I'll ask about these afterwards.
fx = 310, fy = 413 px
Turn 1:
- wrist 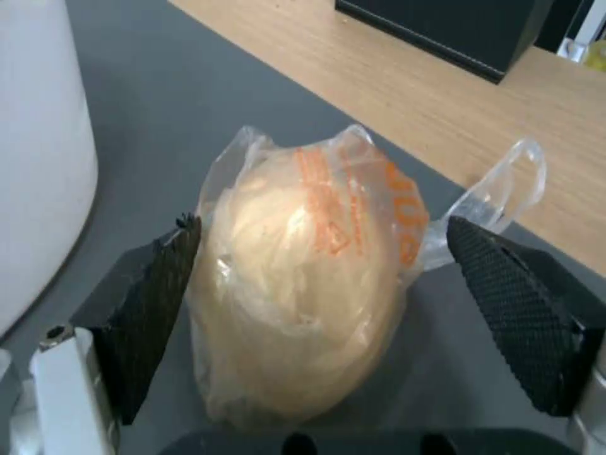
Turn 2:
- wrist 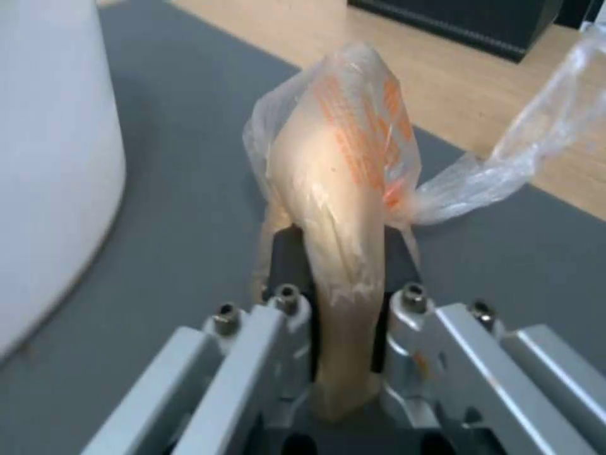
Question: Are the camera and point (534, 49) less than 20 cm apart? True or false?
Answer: false

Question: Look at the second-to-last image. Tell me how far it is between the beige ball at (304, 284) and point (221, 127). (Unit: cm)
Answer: 13.2 cm

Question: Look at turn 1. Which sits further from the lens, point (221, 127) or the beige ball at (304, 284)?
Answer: point (221, 127)

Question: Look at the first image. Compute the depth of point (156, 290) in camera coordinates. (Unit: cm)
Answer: 8.9 cm

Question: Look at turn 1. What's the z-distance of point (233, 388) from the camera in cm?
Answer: 9.8 cm

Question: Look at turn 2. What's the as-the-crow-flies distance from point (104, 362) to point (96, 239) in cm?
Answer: 5.3 cm

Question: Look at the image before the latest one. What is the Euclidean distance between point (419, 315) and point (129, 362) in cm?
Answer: 10.6 cm

